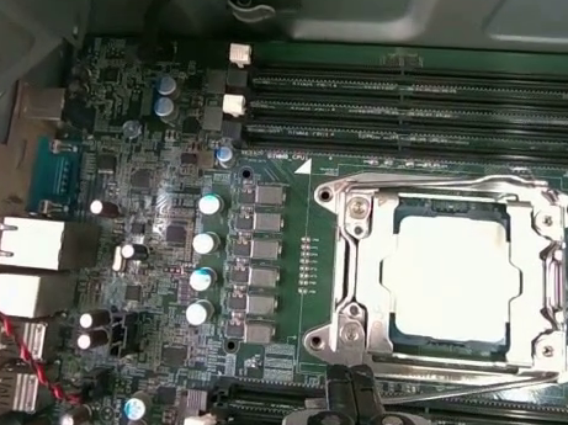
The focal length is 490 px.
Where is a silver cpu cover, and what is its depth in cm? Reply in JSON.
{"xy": [450, 263], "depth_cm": 17.8}
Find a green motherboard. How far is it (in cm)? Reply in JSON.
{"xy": [134, 159], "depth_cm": 20.2}
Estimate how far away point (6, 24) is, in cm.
13.8
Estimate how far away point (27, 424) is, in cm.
17.9
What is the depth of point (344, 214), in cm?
18.7
